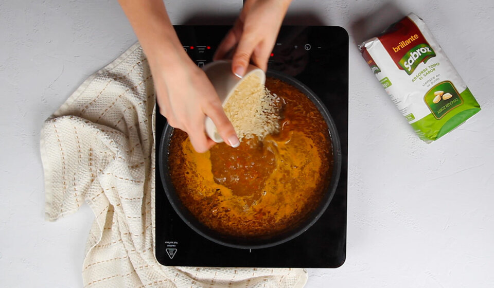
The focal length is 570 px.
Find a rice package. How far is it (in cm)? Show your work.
Location: (419, 78)
Edges: (385, 30), (455, 127)
Size in the image = sqrt((455 - 385)^2 + (127 - 30)^2) = 120 px
True size ≈ 17.9 cm
Distance = focal length * true size / size in the image = 570 * 17.9 / 120 = 85.0 cm
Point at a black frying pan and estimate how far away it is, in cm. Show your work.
Location: (256, 240)
Edges: (180, 217), (339, 146)
Size in the image = sqrt((339 - 180)^2 + (217 - 146)^2) = 174 px
True size ≈ 25.3 cm
Distance = focal length * true size / size in the image = 570 * 25.3 / 174 = 82.9 cm
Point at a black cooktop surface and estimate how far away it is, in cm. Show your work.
Location: (332, 87)
Edges: (237, 266), (307, 28)
Size in the image = sqrt((307 - 237)^2 + (266 - 28)^2) = 248 px
True size ≈ 37.8 cm
Distance = focal length * true size / size in the image = 570 * 37.8 / 248 = 86.9 cm
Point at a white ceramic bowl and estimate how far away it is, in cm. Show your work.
Location: (225, 87)
Edges: (208, 135), (230, 61)
Size in the image = sqrt((230 - 208)^2 + (135 - 61)^2) = 77 px
True size ≈ 9.7 cm
Distance = focal length * true size / size in the image = 570 * 9.7 / 77 = 71.8 cm
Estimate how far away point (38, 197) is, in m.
0.91
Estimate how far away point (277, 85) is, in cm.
83.1
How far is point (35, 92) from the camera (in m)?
0.91
